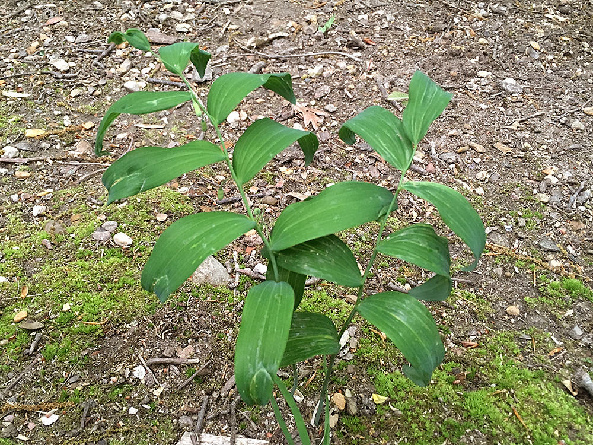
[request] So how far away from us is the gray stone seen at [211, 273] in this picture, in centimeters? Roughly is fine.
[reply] About 85 cm
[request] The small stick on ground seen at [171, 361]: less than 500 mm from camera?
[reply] No
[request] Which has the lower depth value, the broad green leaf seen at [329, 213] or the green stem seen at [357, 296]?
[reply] The broad green leaf
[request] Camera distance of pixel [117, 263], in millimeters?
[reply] About 857 mm
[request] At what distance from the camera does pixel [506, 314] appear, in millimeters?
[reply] About 821 mm
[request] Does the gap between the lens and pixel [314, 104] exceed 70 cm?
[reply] Yes
